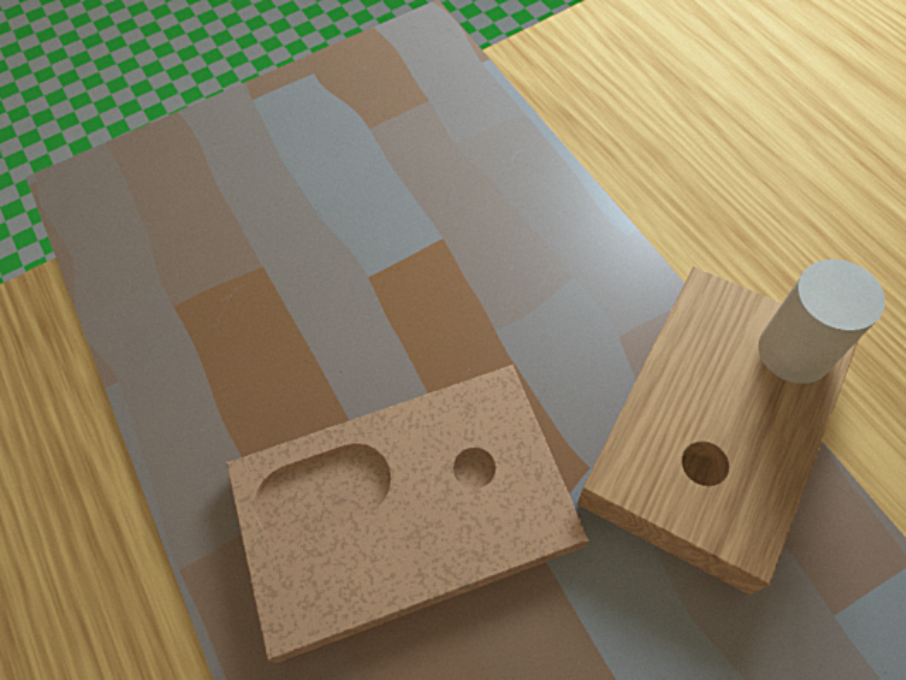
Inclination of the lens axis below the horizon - 62 degrees
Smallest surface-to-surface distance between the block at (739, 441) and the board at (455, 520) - 0.004 m
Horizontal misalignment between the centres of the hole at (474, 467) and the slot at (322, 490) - 0.070 m
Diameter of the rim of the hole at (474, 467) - 0.020 m
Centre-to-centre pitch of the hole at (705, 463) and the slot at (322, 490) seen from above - 0.171 m
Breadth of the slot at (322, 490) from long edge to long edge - 0.035 m
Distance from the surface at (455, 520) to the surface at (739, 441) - 0.130 m
